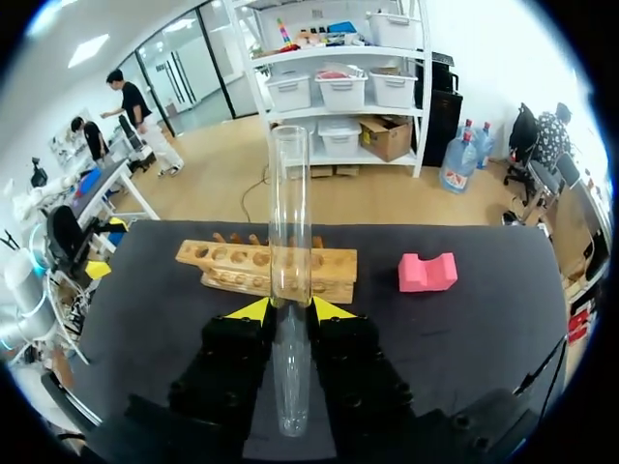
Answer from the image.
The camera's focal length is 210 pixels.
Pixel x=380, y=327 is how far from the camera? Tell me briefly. 226mm, roughly.
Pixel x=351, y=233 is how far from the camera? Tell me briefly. 331mm, roughly.
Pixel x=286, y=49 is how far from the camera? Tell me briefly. 999mm, roughly.
